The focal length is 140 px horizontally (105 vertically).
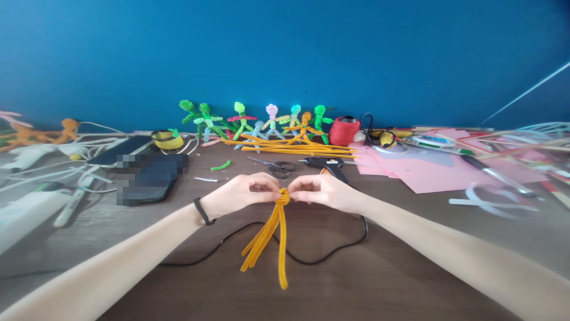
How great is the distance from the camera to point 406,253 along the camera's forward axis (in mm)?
205

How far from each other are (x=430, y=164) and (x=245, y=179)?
42.4cm

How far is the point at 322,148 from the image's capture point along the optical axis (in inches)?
15.17

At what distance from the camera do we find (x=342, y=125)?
0.356m

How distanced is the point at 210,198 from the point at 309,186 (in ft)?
0.501

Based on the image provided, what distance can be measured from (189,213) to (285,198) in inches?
4.87

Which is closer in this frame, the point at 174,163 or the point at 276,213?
the point at 276,213

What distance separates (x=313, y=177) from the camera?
21.6 centimetres

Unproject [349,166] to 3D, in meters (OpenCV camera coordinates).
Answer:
(0.168, 0.014, 0.344)

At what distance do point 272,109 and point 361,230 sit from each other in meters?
0.384

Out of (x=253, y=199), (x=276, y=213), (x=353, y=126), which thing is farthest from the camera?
(x=353, y=126)

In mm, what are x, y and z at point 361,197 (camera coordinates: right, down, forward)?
(113, 65, 196)

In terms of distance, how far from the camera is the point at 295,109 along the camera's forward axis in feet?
1.234

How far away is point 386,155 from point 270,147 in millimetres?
303

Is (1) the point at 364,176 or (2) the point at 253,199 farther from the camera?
(1) the point at 364,176

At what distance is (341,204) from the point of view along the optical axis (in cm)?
19.1

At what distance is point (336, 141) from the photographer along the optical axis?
1.297 feet

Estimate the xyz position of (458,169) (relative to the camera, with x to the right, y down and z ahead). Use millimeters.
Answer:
(403, 23, 320)

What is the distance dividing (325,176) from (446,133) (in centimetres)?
48.9

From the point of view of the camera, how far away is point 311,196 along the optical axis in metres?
0.201

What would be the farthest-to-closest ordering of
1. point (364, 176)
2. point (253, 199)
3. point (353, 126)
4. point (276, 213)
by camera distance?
1. point (353, 126)
2. point (364, 176)
3. point (276, 213)
4. point (253, 199)

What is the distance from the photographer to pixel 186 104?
0.358 metres
